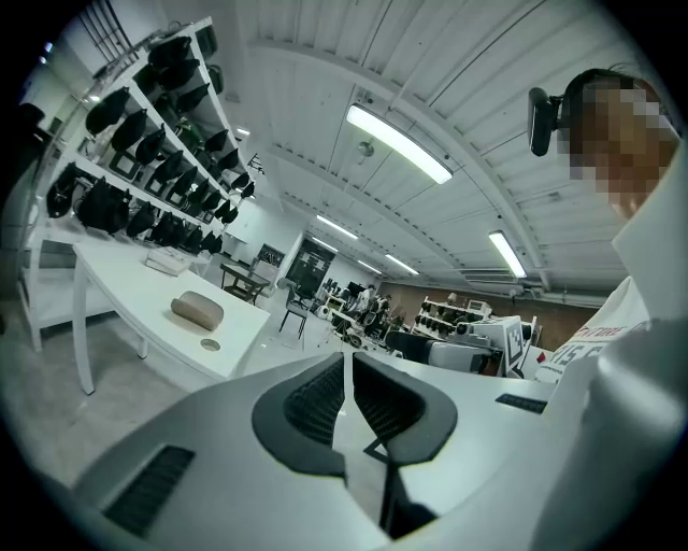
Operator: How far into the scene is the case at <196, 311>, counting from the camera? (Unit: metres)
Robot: 0.37 m
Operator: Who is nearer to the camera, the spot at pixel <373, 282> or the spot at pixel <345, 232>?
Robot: the spot at pixel <345, 232>
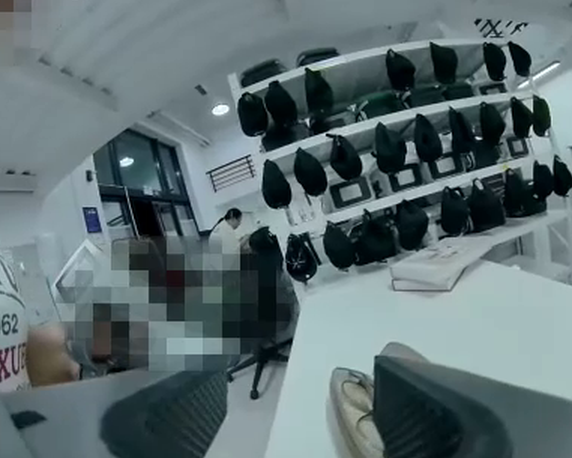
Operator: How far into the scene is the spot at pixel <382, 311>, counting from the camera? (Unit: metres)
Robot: 0.51 m
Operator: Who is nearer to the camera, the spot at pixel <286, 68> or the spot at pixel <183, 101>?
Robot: the spot at pixel <286, 68>
